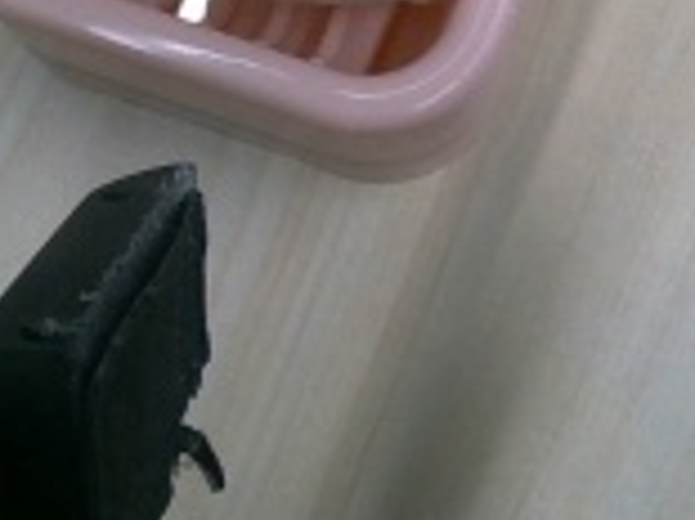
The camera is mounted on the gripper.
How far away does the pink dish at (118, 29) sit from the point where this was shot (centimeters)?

It's about 13.3 cm away.

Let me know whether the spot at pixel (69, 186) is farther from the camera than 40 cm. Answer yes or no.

no

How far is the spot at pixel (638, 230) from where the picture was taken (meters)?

0.157 m.

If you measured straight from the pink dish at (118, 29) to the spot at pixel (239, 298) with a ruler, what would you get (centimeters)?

It's about 4.9 cm.

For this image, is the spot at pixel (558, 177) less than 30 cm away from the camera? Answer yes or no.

yes

